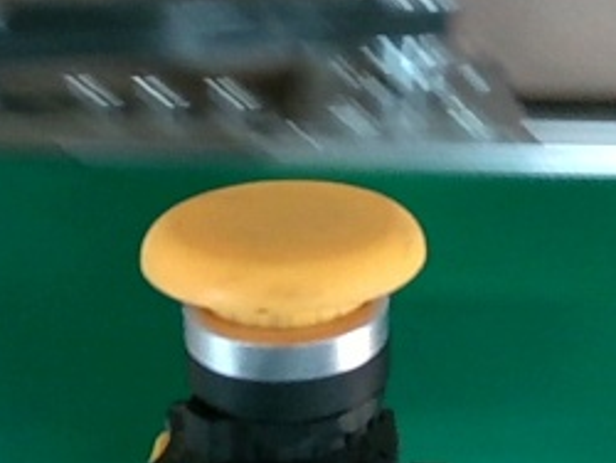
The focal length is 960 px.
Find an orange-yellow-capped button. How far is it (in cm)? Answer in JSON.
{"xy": [284, 254], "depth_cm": 12.0}
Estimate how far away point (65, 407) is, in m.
0.217
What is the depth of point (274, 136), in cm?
19.5
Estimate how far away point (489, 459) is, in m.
0.218
